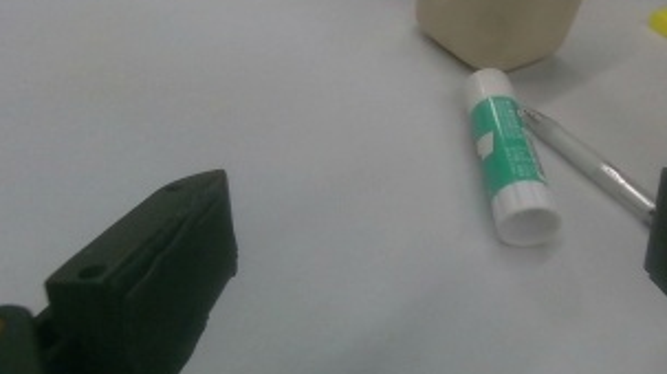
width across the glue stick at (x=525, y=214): 2 centimetres
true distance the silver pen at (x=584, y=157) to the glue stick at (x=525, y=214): 7 centimetres
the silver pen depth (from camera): 23 centimetres
